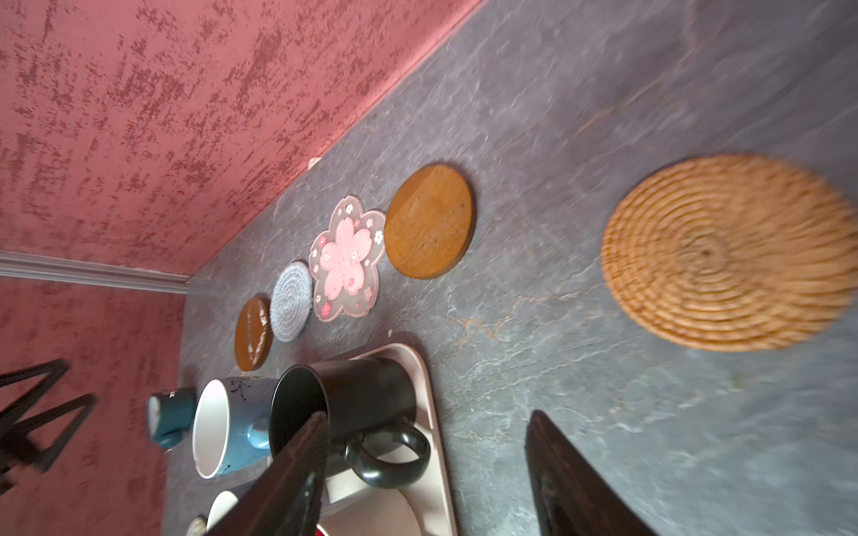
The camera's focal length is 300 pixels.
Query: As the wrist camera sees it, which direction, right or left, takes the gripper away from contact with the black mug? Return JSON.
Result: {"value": "right"}
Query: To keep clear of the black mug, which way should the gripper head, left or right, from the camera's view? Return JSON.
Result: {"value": "right"}
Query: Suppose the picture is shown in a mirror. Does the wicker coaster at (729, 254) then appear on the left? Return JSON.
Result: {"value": "yes"}
